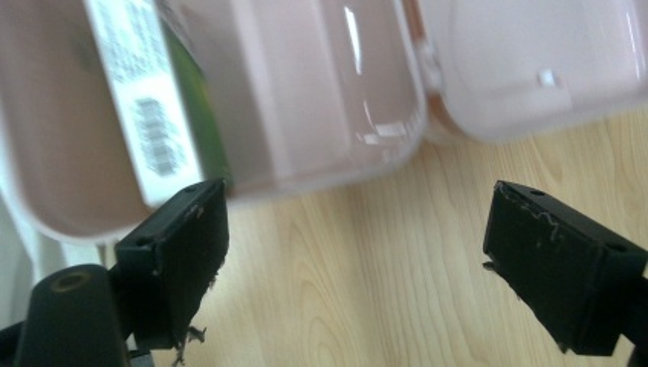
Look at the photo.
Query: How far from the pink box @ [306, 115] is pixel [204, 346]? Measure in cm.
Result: approximately 19.3 centimetres
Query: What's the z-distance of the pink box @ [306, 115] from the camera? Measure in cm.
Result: approximately 25.1 centimetres
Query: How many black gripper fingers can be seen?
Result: Two black gripper fingers can be seen.
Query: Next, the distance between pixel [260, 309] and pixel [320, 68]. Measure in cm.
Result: approximately 19.0 centimetres
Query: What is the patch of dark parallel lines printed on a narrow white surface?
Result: It is a barcode.
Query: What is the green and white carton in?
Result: The carton is in a pale pink plastic container.
